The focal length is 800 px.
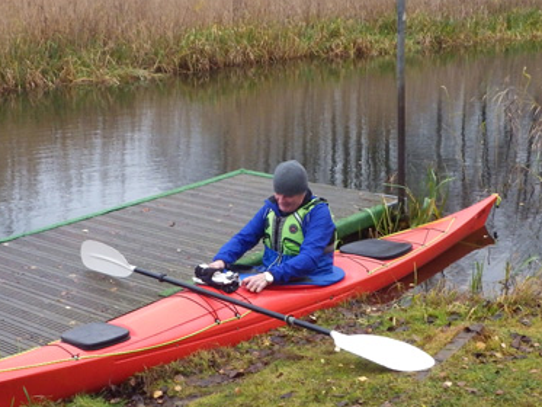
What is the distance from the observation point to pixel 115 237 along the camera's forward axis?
18.8ft

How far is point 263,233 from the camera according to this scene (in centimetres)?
463

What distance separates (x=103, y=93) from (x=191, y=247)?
24.0 ft

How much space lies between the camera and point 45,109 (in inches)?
437

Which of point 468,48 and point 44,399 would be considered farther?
point 468,48

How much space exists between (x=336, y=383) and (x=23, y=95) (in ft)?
31.9

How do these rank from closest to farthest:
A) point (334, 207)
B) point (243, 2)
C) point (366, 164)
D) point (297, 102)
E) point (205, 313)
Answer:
1. point (205, 313)
2. point (334, 207)
3. point (366, 164)
4. point (297, 102)
5. point (243, 2)

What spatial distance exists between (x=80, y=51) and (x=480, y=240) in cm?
868

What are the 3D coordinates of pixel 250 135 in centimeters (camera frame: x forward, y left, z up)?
(966, 25, 82)

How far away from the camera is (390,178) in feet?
25.5

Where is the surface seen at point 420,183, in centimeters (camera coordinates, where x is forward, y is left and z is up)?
(756, -140, 19)

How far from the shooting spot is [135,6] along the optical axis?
44.2 feet

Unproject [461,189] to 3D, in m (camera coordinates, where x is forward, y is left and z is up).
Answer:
(7.38, -1.73, 0.13)

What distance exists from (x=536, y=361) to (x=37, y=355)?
7.20 feet

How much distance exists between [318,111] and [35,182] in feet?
14.4

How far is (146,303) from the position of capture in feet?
15.0

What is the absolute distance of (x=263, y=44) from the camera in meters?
14.5

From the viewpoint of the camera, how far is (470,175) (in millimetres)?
7752

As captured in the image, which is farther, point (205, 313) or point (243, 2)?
point (243, 2)

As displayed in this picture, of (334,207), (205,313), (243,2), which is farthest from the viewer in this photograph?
(243,2)

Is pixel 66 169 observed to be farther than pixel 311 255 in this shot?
Yes

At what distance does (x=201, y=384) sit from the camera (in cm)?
376

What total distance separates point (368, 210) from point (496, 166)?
2.07m
